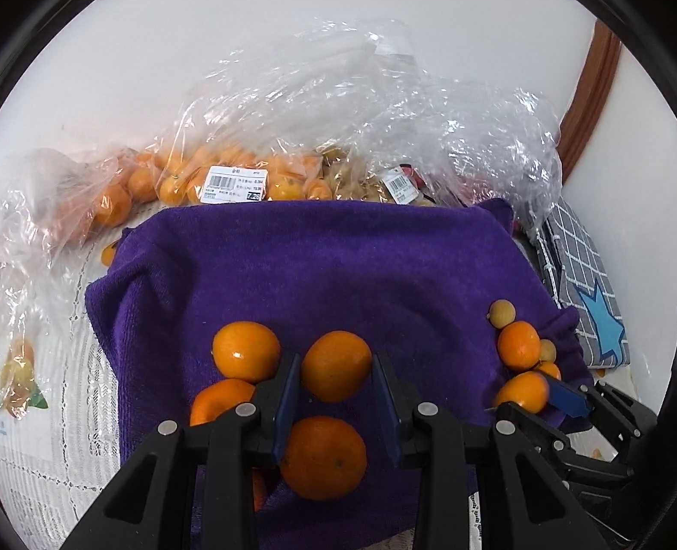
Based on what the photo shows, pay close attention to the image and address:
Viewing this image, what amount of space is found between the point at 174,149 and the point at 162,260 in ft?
0.454

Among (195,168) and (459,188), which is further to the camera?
(459,188)

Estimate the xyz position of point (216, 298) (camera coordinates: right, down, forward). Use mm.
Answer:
(-80, 14, 160)

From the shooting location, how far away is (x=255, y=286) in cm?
17.2

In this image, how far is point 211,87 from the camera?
0.188 metres

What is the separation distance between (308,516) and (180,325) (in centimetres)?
13.1

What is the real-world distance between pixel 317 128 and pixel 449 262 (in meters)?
0.187

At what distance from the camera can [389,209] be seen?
0.708 ft

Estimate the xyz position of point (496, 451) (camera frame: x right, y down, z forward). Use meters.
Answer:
(0.046, 0.050, 0.053)

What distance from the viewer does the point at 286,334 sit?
6.11 inches

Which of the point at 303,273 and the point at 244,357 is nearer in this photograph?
the point at 244,357

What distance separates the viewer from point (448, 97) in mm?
228

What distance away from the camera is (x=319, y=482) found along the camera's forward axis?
8.2 centimetres

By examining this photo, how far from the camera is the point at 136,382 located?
0.088 meters

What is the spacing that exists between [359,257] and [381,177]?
0.287 feet

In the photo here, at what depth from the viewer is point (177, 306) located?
0.141 meters

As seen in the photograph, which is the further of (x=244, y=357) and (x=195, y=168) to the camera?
(x=195, y=168)
